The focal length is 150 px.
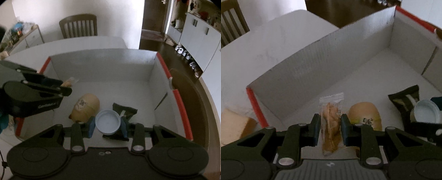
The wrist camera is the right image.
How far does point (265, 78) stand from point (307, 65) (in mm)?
61

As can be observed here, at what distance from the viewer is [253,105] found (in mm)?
144

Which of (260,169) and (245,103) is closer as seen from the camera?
(260,169)

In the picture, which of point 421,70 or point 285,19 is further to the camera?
point 285,19

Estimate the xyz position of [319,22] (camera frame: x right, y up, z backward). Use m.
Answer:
(-0.032, 0.189, -0.389)

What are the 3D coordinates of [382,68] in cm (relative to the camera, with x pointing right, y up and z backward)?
(10.1, 4.1, -28.1)

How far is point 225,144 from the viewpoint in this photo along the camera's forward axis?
199 mm

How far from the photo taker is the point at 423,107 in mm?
191

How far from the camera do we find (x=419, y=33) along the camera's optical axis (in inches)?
8.43

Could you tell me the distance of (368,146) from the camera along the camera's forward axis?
0.246 feet

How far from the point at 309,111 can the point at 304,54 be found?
0.10m

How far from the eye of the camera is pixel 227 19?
0.76 metres

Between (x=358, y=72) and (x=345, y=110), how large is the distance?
0.08 metres

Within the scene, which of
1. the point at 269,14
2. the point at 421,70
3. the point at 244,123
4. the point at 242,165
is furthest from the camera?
the point at 269,14

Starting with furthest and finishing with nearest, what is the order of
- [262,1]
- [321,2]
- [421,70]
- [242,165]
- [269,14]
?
[321,2]
[269,14]
[262,1]
[421,70]
[242,165]

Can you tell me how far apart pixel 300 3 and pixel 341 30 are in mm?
1124

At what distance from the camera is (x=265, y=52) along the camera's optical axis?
347 mm

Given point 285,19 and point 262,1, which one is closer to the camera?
point 285,19

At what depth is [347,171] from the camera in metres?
0.06

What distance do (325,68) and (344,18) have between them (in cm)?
166.0

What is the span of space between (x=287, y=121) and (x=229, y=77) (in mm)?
212

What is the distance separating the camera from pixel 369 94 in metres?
0.26

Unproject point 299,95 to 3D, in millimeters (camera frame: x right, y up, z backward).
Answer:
(-50, -8, -234)
